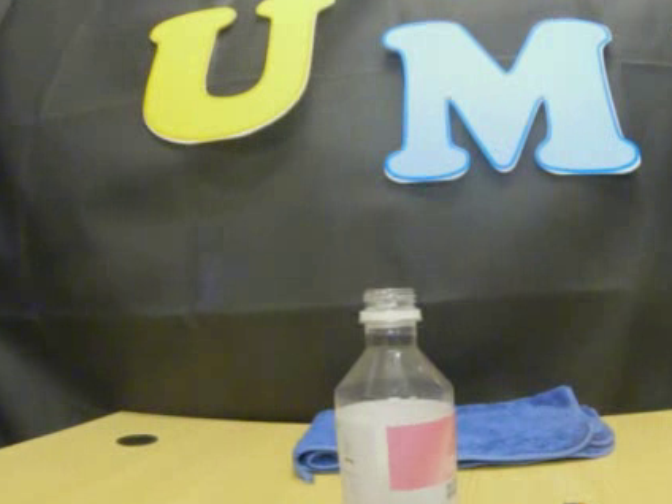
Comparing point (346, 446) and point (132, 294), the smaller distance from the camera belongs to point (346, 446).
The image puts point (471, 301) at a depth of 65.1 centimetres.
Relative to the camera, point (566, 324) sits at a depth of 62.4 centimetres.
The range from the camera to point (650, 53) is 64.8 centimetres.
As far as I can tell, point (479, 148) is 67.6 centimetres from the camera.
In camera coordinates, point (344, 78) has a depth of 74.4 centimetres.
